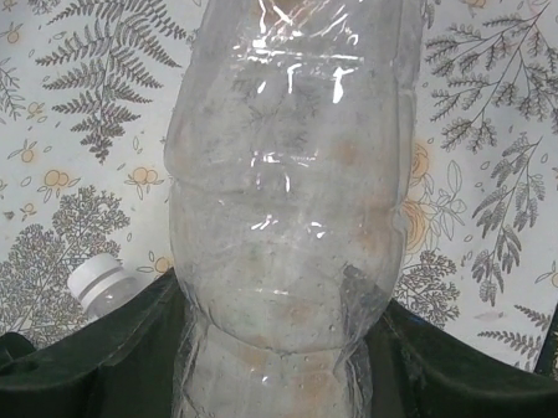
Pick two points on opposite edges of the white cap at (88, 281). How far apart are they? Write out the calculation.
True size ≈ 2.9 cm
Edge pixels: (72, 294), (117, 262)
Size in the image = sqrt((117 - 72)^2 + (294 - 262)^2) = 55 px
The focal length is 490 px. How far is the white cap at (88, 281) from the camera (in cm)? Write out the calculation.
Distance from the camera = focal length * true size / size in the image = 490 * 2.9 / 55 = 25.8 cm
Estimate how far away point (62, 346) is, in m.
0.087
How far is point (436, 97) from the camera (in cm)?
31.1
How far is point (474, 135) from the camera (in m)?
0.306
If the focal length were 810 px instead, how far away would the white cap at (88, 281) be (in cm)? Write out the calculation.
Distance from the camera = focal length * true size / size in the image = 810 * 2.9 / 55 = 42.7 cm
